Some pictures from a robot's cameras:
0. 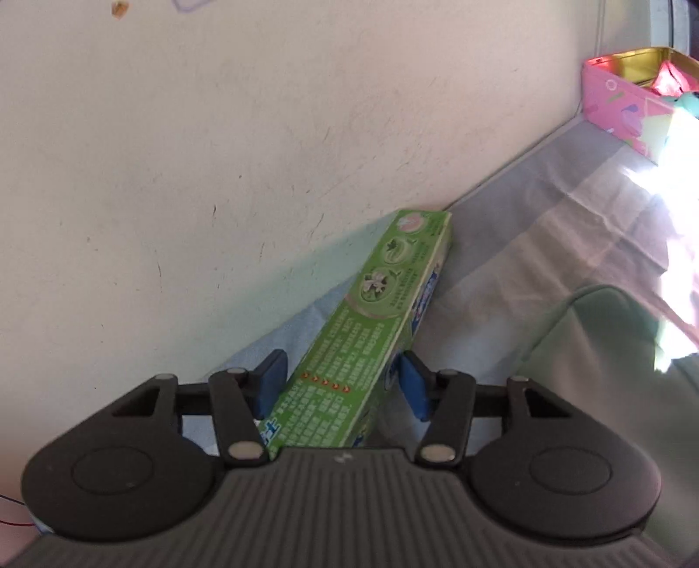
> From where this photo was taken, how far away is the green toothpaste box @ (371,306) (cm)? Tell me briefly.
Maybe 16.7 centimetres.
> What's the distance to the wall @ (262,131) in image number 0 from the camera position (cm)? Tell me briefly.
Looks like 16.3 centimetres.
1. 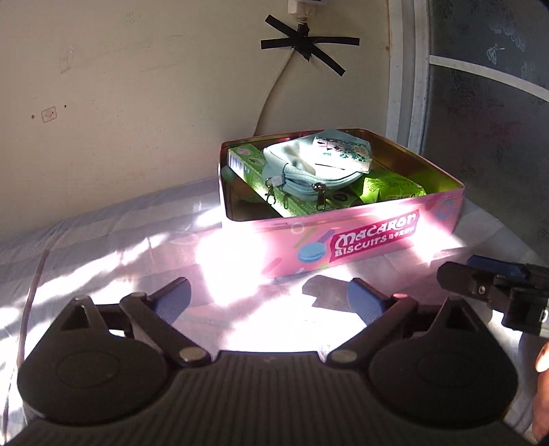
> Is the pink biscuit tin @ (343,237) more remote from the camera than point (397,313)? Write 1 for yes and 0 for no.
1
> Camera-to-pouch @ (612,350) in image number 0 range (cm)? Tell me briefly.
Around 12.3 centimetres.
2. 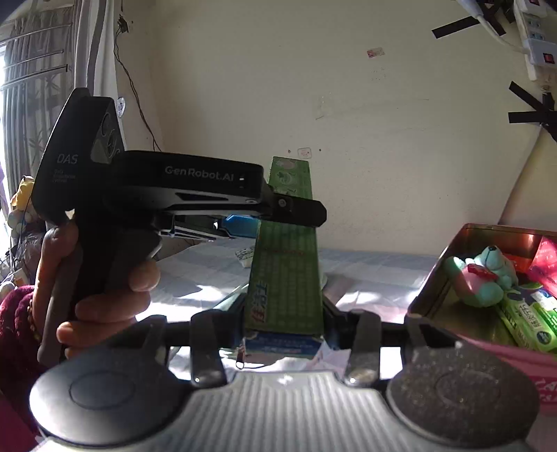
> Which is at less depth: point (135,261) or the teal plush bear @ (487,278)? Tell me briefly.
Should be point (135,261).
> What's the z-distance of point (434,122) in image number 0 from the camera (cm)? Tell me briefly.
About 21.6 centimetres from the camera.
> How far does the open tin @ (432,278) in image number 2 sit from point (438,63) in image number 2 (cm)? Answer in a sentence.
I get 34.7 centimetres.
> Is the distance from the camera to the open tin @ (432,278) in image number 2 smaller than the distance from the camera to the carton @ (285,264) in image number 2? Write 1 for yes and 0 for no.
0
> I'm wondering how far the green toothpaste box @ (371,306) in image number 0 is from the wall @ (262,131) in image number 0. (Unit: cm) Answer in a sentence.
They're about 11.3 centimetres apart.
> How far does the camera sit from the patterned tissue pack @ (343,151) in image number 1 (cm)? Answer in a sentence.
It's 30.3 centimetres away.
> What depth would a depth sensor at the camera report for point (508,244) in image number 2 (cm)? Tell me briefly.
Roughly 31.2 centimetres.
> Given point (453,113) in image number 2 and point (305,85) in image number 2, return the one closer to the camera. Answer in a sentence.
That would be point (453,113) in image number 2.
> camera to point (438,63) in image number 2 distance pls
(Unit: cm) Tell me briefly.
29.7 centimetres or so.
